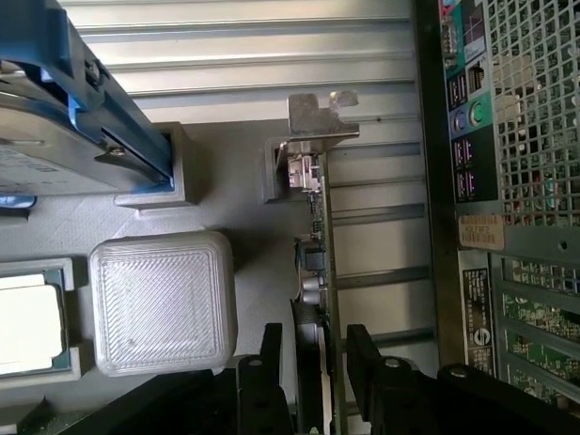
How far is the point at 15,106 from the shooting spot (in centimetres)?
7.7

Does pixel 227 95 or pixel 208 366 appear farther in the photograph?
pixel 227 95

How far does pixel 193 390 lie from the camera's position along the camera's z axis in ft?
0.32

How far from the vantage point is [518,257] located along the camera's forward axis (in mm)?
171

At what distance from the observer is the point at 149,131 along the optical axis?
0.14m

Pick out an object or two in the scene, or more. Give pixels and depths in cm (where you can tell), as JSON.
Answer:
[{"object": "bench", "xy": [232, 47], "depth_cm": 22.4}, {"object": "gpu", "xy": [312, 226]}, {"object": "computer case", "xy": [514, 133], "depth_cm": 16.5}, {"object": "gray tray", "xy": [223, 217], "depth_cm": 21.6}]

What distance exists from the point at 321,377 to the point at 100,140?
4.45 inches

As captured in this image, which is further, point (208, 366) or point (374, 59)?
point (374, 59)

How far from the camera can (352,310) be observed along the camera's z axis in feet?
0.75

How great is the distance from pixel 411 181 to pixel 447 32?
86 millimetres

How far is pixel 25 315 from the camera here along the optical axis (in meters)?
0.18

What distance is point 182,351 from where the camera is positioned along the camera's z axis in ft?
0.24

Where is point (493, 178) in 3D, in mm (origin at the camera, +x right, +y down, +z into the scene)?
(100, -19, 182)

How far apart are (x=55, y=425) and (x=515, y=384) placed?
0.841 ft

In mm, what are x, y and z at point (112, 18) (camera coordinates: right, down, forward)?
(-105, -118, 217)

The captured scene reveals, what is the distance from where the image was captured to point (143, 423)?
0.08 metres

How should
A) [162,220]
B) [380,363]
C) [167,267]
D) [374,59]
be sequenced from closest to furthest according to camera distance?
1. [167,267]
2. [380,363]
3. [162,220]
4. [374,59]

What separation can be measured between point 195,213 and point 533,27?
18.2cm
